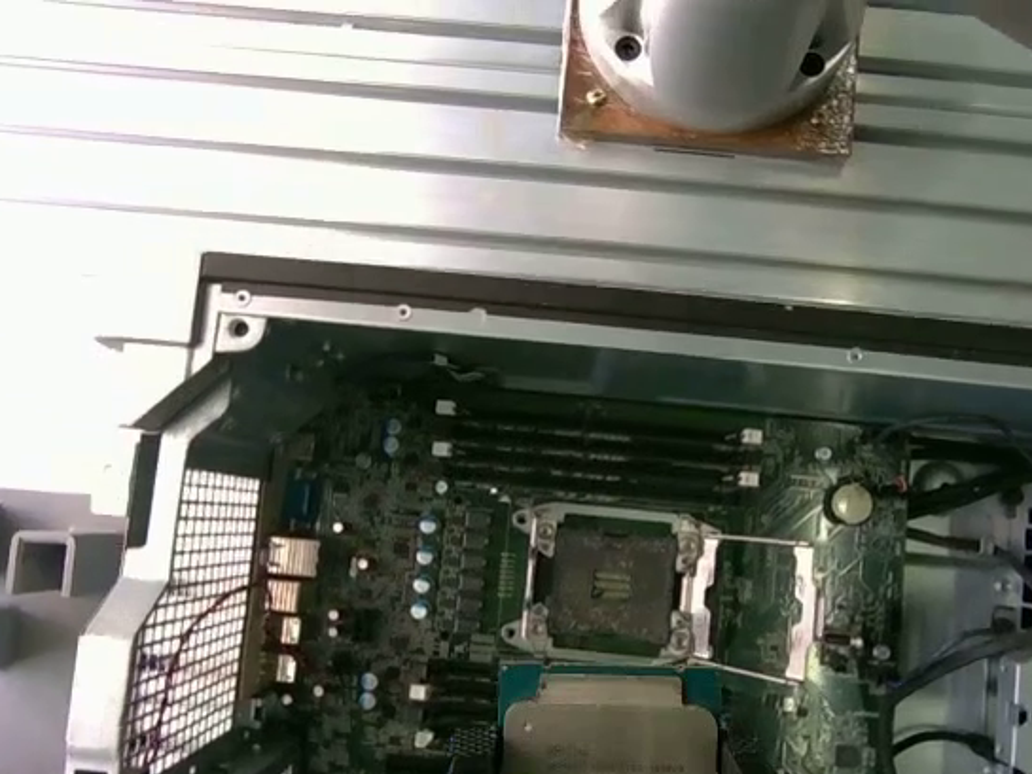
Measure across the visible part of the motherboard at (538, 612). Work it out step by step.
True span ~ 28.7 cm
Opposite edges: (302, 595), (895, 640)
Apparent span = sqrt((895 - 302)**2 + (640 - 595)**2) = 595 px
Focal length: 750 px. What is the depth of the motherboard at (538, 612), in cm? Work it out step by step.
Depth = focal length * true span / apparent span = 750 * 28.7 / 595 = 36.2 cm
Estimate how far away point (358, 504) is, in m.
0.372
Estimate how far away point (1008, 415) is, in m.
0.317
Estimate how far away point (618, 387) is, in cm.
34.7
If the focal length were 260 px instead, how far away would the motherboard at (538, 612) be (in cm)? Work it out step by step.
Depth = focal length * true span / apparent span = 260 * 28.7 / 595 = 12.5 cm
